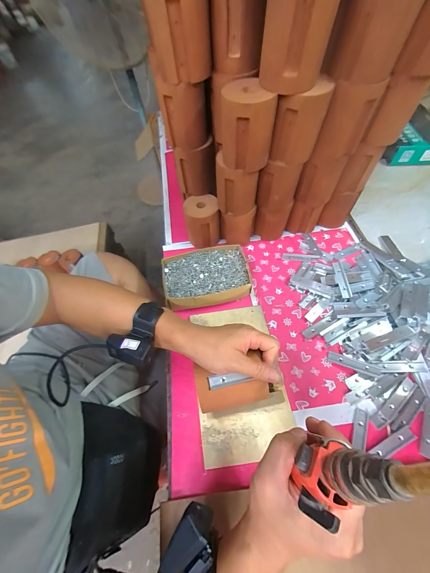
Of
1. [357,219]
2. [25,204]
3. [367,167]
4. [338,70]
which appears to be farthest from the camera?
[25,204]

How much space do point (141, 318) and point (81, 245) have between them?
830mm

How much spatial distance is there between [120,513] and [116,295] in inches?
13.63

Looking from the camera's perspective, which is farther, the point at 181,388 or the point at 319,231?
the point at 319,231

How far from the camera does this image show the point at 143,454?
405 mm

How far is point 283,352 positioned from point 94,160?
2.175 m

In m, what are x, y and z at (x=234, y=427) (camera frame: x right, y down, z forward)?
(0.030, 0.220, 0.358)

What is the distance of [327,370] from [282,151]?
0.379 m

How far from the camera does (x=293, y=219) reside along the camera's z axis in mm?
539

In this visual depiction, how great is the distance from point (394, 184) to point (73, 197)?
1878 millimetres

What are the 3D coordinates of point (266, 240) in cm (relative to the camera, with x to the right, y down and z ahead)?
(12.8, -11.4, 56.9)

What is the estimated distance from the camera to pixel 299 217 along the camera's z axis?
52.6 cm

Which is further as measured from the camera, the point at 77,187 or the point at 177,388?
the point at 77,187

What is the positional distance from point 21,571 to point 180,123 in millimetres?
579

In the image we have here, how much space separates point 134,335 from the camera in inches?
12.80

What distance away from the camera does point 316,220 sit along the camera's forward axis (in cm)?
54.0

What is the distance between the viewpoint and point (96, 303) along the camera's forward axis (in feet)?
1.155

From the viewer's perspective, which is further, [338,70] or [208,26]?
[208,26]

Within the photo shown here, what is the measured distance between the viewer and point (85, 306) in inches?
13.88

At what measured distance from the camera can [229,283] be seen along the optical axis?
0.450 meters

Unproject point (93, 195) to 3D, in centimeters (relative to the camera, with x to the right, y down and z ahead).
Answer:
(-88.9, -66.8, 168.0)

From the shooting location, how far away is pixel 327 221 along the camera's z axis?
0.550m

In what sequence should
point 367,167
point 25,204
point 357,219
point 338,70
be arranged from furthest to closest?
point 25,204, point 357,219, point 367,167, point 338,70
